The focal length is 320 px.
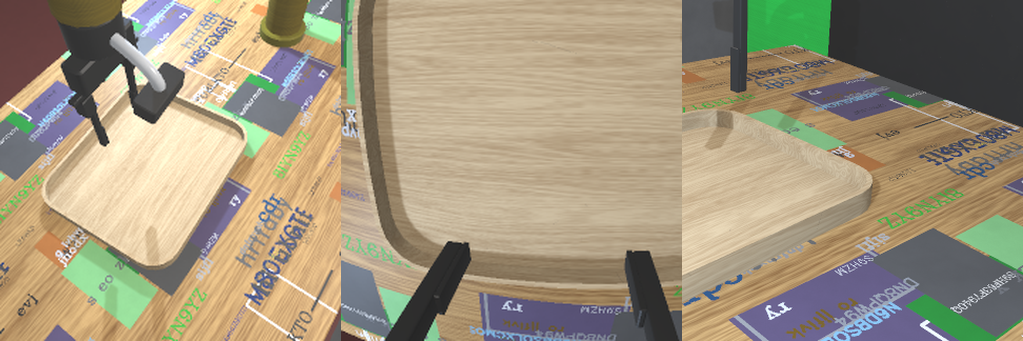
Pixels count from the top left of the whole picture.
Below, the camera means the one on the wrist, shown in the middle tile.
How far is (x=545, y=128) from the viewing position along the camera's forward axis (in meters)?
0.213

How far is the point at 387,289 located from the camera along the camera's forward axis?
31.5cm

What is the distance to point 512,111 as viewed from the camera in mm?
214

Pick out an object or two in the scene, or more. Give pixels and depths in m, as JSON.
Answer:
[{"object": "tray", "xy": [561, 105], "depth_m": 0.205}]

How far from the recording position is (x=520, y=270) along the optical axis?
254 mm

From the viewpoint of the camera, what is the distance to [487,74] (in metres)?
0.208

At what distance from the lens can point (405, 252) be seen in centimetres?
26.6
